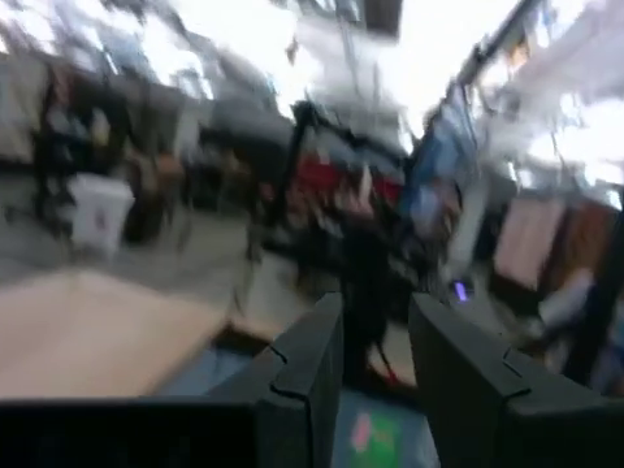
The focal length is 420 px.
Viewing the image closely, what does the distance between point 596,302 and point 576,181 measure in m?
3.702

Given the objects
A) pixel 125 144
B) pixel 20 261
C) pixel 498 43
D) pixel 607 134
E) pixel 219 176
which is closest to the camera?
pixel 20 261

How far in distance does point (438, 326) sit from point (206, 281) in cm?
380.7

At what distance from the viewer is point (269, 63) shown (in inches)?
174.07

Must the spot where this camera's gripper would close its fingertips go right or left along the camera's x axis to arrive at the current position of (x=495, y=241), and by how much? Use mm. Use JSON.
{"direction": "right", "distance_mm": 1807}

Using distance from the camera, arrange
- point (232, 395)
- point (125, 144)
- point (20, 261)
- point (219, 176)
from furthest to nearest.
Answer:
point (219, 176) > point (125, 144) > point (20, 261) > point (232, 395)

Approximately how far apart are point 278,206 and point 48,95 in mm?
4929

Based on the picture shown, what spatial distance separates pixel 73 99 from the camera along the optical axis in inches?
155.98

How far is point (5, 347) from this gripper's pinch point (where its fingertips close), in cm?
32.7

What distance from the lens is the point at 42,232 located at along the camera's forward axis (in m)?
3.870

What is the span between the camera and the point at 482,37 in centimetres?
390.6

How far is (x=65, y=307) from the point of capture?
410 millimetres

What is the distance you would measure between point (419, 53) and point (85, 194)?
131.25 inches

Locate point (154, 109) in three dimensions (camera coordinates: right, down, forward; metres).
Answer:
(-1.674, -1.321, 4.596)

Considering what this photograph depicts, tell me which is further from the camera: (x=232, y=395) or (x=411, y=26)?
(x=411, y=26)

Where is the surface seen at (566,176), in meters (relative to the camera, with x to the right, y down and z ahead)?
(2.356, -0.536, 3.742)

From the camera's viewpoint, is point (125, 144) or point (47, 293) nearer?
point (47, 293)

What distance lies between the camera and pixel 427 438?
554 millimetres

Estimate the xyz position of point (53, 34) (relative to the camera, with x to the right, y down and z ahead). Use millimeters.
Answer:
(-2685, -2083, 4555)

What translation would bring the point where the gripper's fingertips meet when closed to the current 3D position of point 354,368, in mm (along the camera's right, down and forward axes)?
(57, 214, 619)

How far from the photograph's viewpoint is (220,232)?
4.911 meters

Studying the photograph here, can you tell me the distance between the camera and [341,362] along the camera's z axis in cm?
9.0

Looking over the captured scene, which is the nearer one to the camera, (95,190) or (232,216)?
(95,190)

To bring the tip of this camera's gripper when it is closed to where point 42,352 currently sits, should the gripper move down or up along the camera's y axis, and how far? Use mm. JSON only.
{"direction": "down", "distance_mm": 69}

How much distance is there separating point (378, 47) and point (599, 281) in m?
4.074

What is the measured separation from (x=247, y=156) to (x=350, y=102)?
127.6 cm

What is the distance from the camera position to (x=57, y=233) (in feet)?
12.845
